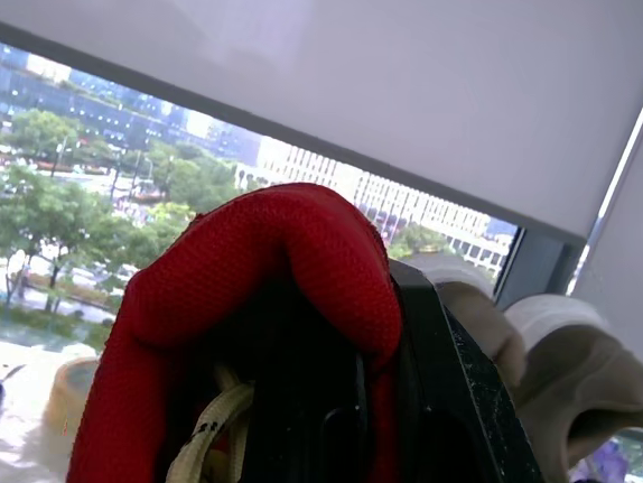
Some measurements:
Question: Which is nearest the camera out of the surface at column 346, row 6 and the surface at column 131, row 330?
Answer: Closer: the surface at column 131, row 330

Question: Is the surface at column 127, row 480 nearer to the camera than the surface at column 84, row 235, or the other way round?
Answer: The surface at column 127, row 480 is the nearer one.

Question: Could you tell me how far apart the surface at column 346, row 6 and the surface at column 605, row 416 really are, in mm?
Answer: That's roughly 774 mm.

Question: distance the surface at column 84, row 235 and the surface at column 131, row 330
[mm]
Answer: roughly 862 mm

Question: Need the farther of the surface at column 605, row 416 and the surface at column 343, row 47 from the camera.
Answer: That would be the surface at column 343, row 47.

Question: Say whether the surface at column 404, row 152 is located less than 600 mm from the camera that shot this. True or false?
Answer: false

